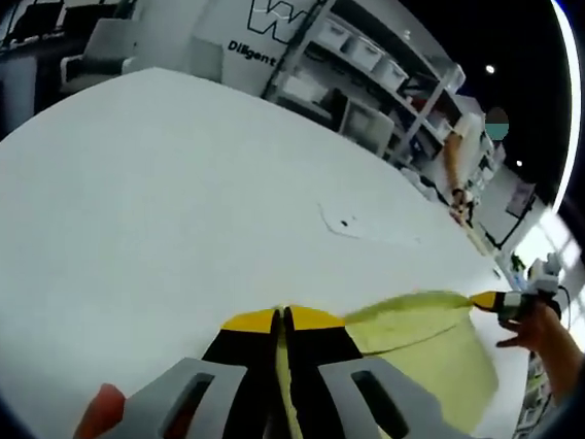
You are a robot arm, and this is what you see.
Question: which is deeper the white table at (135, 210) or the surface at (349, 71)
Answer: The surface at (349, 71).

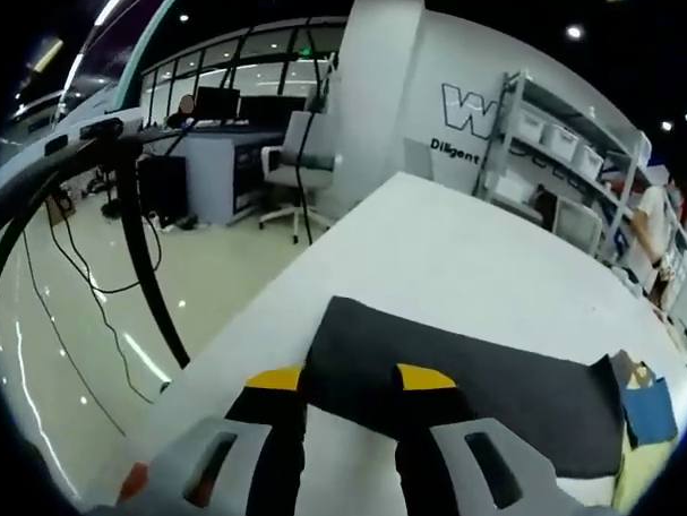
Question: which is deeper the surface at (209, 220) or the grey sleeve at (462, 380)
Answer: The surface at (209, 220).

